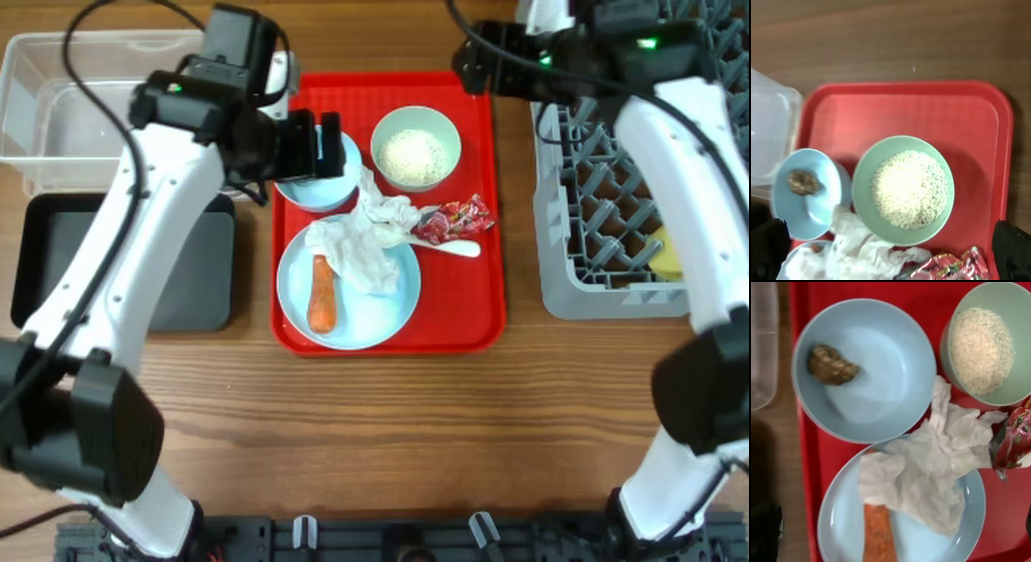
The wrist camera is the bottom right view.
What lateral offset do the fingertips have to make up to be aligned with the red wrapper seen at (1022, 433) (millimetres)? -> 144 millimeters to the right, roughly.
Teleop check — nudging the hand 57 millimeters forward, would it still be short of the big blue plate seen at (837, 523)? (Y/N) -> Y
Figure out if the end effector must move up or down in its own image frame to point at the big blue plate seen at (837, 523). -> Go down.
which one closer to gripper, the small blue bowl seen at (890, 368) or the crumpled tissue seen at (922, 465)? -> closer: the crumpled tissue
The big blue plate seen at (837, 523) — left of the gripper or not? (Y/N) -> Y
How much farther forward along the approach axis is the red wrapper seen at (1022, 433) than the fingertips (millimetres)? -> 205 millimeters ahead.
